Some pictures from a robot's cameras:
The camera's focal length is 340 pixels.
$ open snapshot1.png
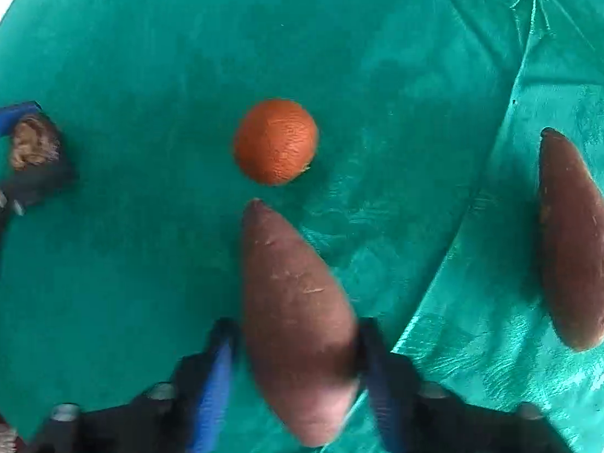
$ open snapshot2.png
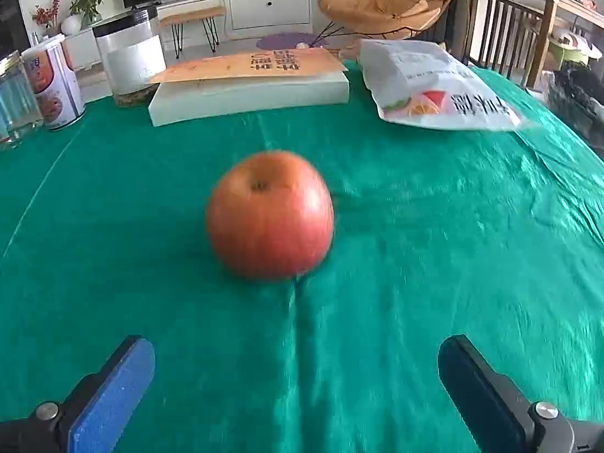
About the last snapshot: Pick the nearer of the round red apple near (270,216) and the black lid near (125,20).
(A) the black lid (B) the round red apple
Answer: B
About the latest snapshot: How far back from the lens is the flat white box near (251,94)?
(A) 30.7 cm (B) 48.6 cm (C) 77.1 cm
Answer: A
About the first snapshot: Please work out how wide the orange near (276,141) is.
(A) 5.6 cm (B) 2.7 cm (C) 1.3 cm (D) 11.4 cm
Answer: B
